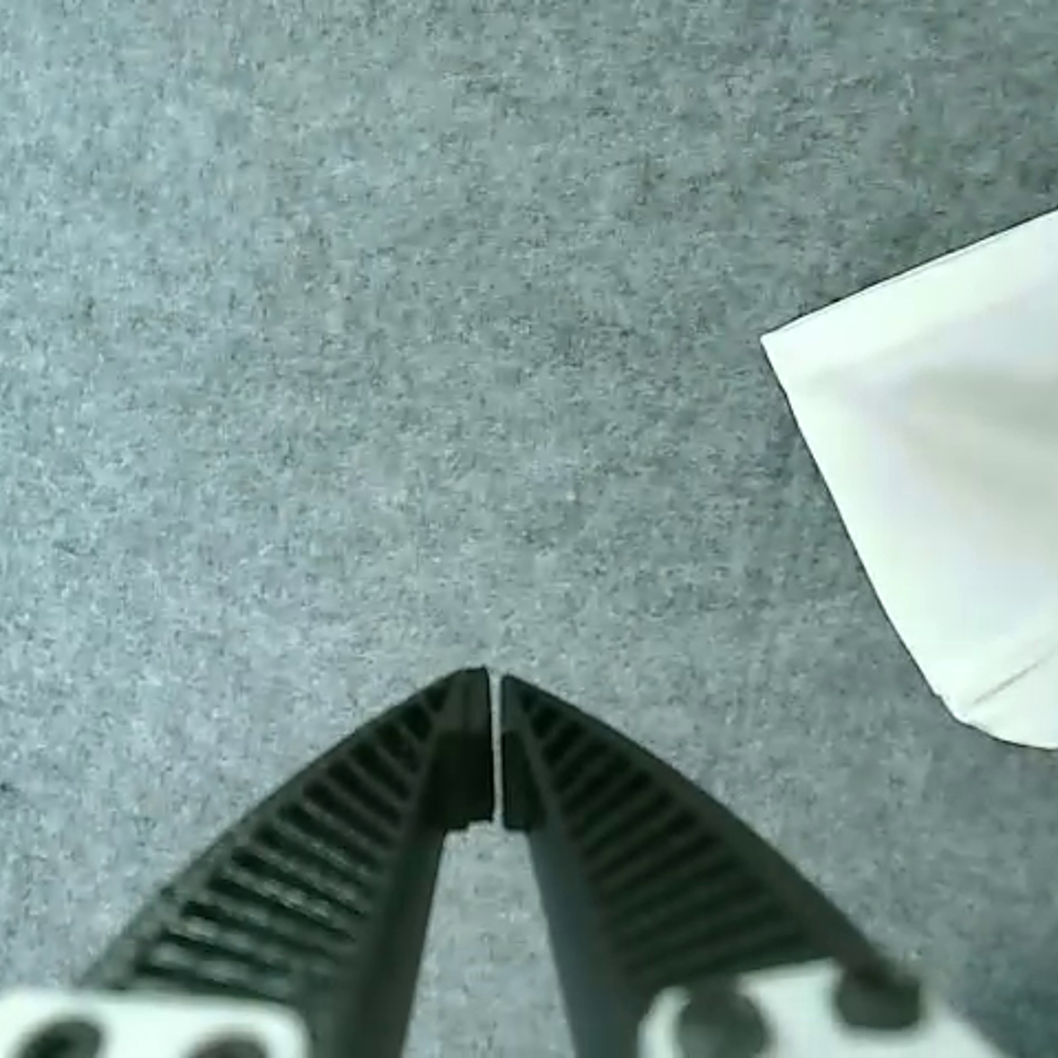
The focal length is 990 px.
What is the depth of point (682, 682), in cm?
27.5
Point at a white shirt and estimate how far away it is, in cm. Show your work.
Location: (1034, 488)
Edge pixels: (1006, 233), (1035, 746)
Span in the image = sqrt((1035 - 1006)^2 + (746 - 233)^2) = 514 px
Physical span ≈ 13.0 cm
Distance = focal length * physical span / span in the image = 990 * 13.0 / 514 = 25.0 cm
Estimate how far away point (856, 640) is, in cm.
26.5
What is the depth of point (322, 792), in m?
0.107
